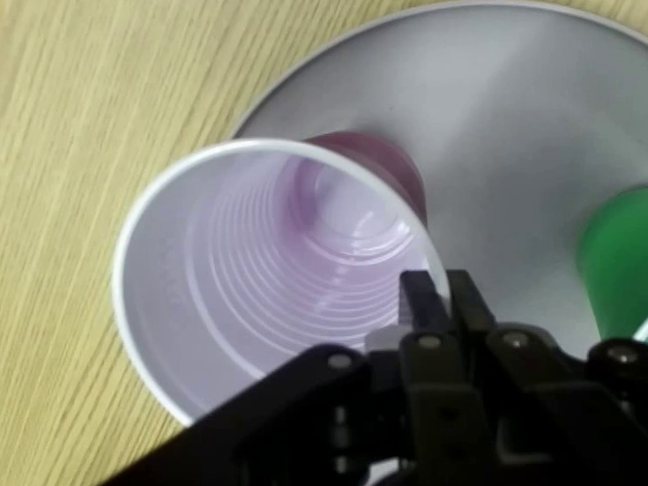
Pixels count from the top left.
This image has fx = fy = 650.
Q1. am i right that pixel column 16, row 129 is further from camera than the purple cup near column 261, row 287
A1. yes

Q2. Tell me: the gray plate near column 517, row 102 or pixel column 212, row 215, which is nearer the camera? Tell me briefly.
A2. Pixel column 212, row 215 is in front.

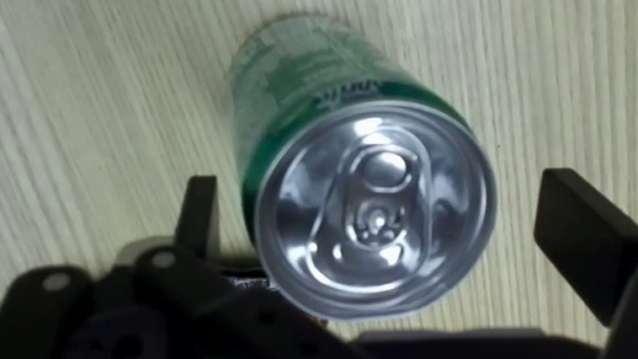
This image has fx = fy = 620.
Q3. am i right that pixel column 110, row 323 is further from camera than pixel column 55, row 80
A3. no

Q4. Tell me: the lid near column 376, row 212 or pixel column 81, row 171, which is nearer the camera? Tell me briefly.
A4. The lid near column 376, row 212 is in front.

